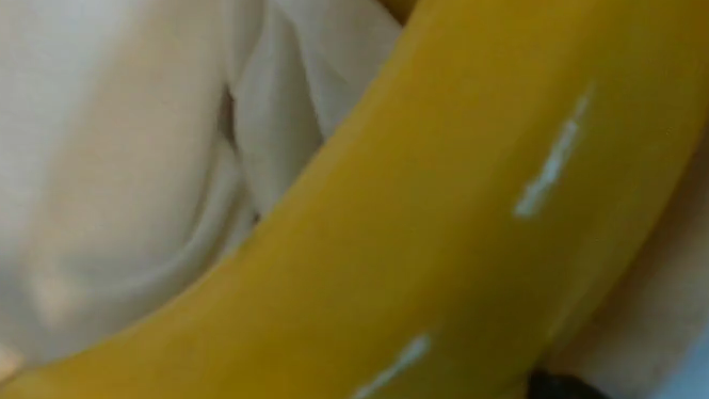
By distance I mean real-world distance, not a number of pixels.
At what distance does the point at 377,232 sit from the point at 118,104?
0.270ft

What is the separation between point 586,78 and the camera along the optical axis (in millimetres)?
103

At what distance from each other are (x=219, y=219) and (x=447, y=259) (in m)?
0.071

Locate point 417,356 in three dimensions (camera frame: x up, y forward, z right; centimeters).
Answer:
(-1.8, 11.1, 0.7)

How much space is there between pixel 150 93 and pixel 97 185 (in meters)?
0.020

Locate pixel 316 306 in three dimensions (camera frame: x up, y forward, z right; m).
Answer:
(-0.013, 0.113, -0.004)

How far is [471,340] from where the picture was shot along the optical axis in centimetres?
11.2

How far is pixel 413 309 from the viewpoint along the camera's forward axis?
109 millimetres

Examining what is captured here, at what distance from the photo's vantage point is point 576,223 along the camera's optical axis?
108mm

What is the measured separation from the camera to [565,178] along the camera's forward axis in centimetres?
10.6

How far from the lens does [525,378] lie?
0.118 meters

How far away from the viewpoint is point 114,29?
0.566 feet

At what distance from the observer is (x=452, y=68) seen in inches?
4.24

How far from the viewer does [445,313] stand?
109mm

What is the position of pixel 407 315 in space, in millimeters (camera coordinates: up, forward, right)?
(-13, 109, 6)

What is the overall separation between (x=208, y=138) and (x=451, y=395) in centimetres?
7.4

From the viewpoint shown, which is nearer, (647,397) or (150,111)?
(647,397)

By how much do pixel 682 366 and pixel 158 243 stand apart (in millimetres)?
93
